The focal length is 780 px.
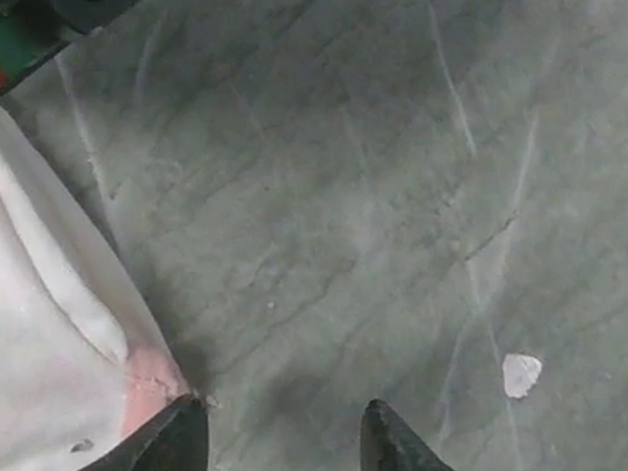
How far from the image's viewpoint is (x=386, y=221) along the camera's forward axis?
0.17m

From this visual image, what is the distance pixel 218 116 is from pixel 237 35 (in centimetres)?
1.7

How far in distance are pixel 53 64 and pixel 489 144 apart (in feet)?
0.30

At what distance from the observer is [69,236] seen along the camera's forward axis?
168 millimetres

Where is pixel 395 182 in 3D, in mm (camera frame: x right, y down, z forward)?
(17, -11, 167)

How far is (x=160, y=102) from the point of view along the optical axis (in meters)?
0.17

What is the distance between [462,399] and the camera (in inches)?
6.78

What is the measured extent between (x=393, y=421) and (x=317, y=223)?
0.06 meters

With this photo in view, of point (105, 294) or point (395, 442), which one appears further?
point (105, 294)

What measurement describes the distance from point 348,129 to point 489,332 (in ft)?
0.18

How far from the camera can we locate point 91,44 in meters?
0.16

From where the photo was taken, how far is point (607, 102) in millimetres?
166

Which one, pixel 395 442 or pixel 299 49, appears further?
pixel 299 49

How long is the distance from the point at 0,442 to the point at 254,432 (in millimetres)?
57

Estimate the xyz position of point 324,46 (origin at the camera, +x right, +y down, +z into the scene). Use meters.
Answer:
(0.002, -0.038, 0.164)

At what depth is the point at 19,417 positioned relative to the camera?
0.563 ft

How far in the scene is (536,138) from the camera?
16.7 centimetres

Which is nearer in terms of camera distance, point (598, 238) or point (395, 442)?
point (395, 442)

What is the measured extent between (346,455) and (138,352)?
0.171ft

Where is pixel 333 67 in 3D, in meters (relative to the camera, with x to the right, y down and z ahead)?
(0.004, -0.034, 0.165)

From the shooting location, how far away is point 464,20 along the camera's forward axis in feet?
0.54
